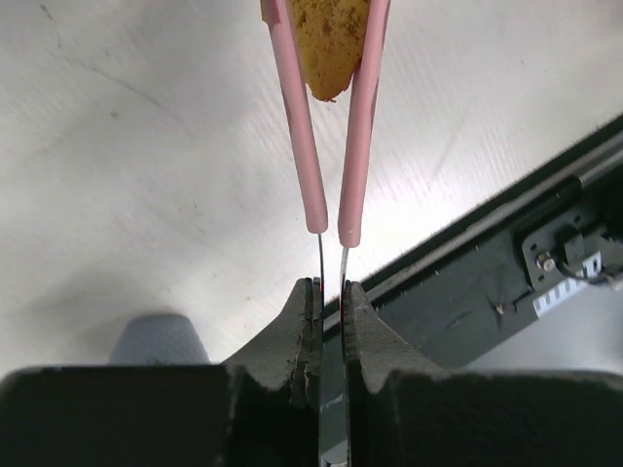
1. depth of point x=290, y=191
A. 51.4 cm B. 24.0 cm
B
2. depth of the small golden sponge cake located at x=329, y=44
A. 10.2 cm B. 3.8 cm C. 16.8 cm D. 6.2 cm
A
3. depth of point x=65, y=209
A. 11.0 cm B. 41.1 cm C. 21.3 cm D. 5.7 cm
C
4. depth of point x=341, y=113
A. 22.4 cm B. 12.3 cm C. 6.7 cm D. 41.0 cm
A
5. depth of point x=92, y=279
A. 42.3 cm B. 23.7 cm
B
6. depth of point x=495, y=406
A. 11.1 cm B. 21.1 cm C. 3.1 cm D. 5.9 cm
C
